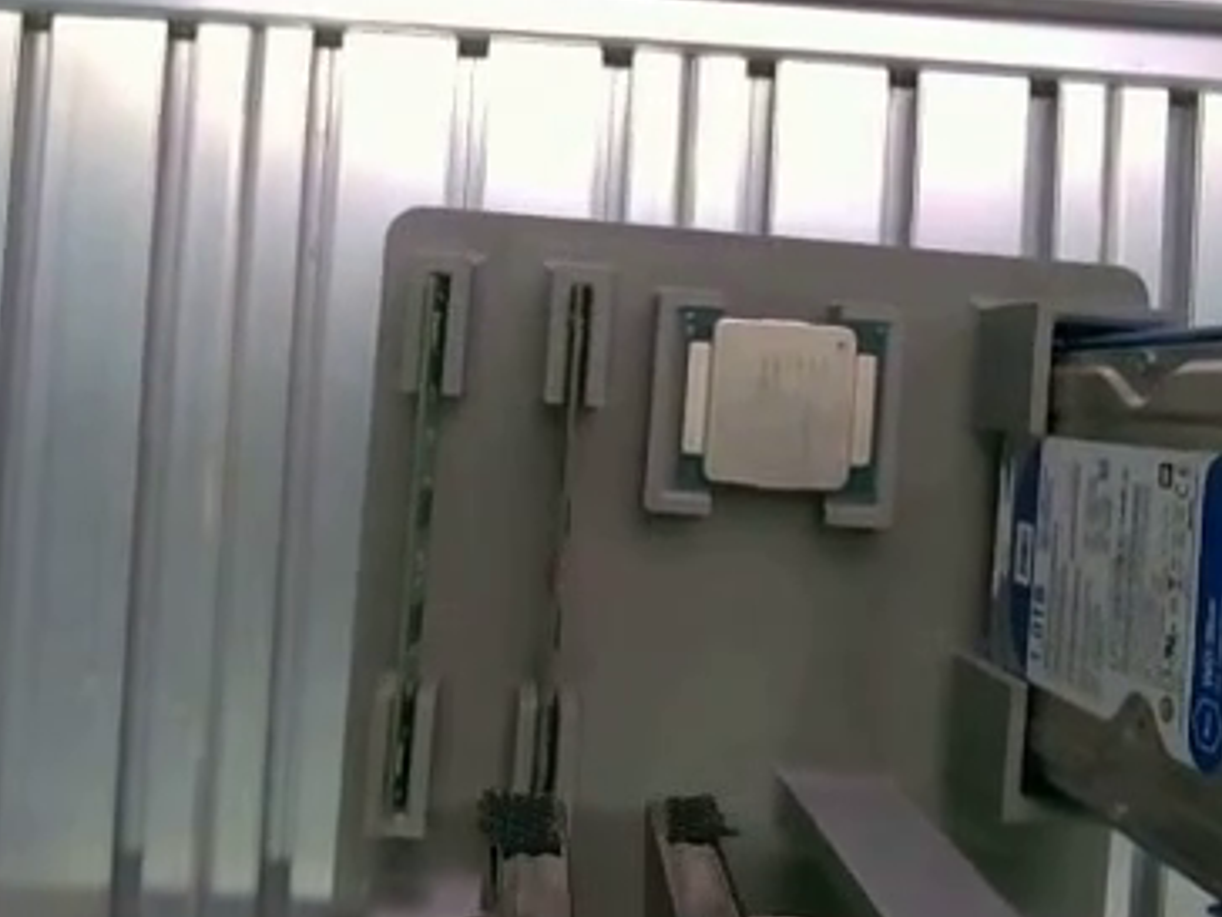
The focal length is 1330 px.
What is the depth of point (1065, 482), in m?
0.309
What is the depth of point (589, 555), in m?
0.351
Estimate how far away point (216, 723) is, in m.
0.353
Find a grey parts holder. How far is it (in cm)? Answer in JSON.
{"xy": [740, 633], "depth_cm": 35.1}
